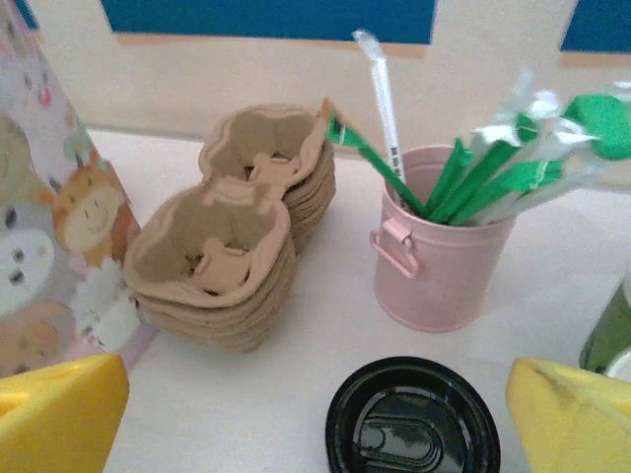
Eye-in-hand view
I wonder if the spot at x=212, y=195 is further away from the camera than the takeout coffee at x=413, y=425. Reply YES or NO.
YES.
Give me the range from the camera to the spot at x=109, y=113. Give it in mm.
~607 mm.
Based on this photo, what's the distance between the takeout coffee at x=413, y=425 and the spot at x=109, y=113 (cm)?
~61.8 cm.
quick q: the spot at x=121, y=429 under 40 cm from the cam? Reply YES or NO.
YES.
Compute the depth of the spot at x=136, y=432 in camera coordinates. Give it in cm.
~26.9 cm.
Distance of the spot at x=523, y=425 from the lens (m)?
~0.089 m.
